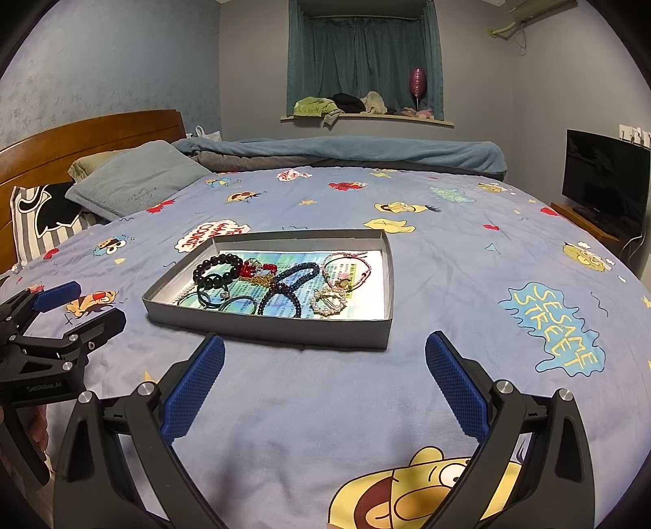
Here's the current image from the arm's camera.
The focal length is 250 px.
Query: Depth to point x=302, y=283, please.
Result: 1.0ft
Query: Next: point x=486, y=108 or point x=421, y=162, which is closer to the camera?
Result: point x=421, y=162
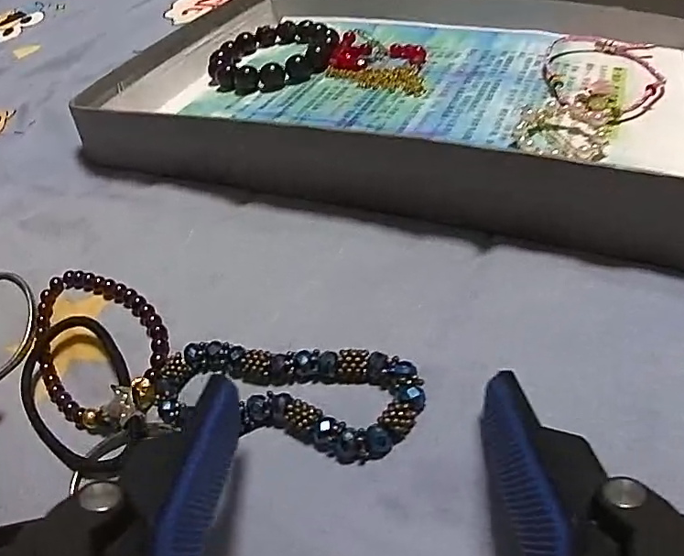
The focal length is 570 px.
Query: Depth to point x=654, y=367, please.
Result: 0.4ft
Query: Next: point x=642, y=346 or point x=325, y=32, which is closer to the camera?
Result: point x=642, y=346
